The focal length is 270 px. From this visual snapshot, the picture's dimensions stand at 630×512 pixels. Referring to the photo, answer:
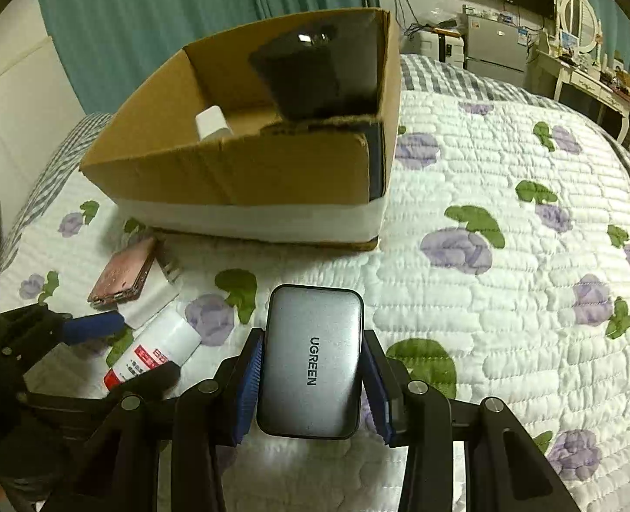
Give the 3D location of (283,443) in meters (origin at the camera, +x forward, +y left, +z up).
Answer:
(0.116, 0.017, -0.099)

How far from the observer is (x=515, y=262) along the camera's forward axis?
0.471ft

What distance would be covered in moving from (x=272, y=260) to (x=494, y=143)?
0.772ft

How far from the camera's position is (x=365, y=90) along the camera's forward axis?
0.078 metres

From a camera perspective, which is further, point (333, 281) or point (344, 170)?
point (333, 281)

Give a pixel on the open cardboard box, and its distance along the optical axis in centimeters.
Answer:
(235, 170), 11.3 centimeters

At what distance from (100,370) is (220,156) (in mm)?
185

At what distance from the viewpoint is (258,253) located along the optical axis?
0.633 feet

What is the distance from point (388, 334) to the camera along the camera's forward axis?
0.458ft

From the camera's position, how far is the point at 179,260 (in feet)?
0.664

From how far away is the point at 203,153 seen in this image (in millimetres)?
103

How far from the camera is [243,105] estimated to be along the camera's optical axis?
27.6 centimetres

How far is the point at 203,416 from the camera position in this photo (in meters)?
0.059

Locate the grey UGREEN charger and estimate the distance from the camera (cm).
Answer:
(311,361), 10.0 cm

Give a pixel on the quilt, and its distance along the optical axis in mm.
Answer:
(509,322), 124 mm

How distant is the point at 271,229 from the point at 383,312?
8.1cm

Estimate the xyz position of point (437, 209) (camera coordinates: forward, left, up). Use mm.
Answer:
(180, -90, 34)

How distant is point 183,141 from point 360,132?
0.237 meters

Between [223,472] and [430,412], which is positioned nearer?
[430,412]

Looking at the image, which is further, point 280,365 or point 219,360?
point 219,360
